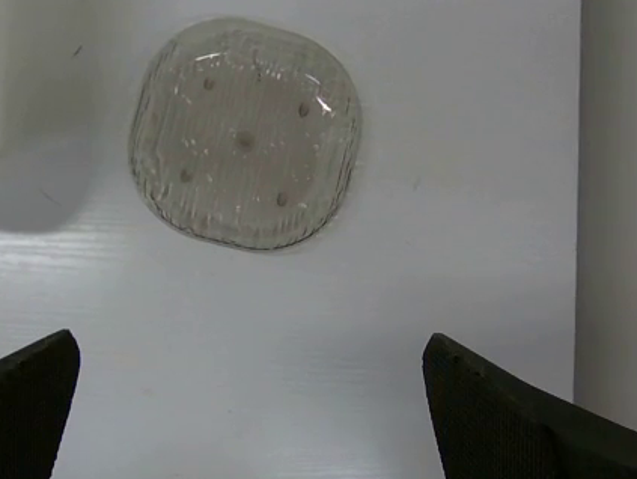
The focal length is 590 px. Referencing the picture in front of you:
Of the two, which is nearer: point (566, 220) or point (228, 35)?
point (228, 35)

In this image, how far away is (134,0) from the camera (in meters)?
0.389

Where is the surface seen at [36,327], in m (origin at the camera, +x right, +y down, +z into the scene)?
(-0.183, 0.057, 0.368)

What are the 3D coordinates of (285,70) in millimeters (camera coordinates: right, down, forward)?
(-23, -114, 405)

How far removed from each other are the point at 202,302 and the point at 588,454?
0.332m

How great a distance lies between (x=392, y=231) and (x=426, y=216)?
2.7 centimetres

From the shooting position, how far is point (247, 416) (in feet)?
1.281

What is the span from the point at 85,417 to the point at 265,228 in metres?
0.173

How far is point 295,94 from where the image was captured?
406mm

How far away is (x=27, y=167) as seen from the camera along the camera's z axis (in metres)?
0.371

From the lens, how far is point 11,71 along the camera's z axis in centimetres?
37.2

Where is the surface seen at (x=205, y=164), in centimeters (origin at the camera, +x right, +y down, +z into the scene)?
(-7.6, -4.9, 39.2)

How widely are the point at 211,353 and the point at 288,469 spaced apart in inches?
3.75

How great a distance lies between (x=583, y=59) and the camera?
450mm

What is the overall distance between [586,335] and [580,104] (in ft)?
0.551

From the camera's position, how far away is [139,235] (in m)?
0.383

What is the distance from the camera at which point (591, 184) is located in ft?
1.470

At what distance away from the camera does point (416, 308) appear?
0.415 metres

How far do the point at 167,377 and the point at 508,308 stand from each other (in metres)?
0.242

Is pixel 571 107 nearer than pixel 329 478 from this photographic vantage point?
No
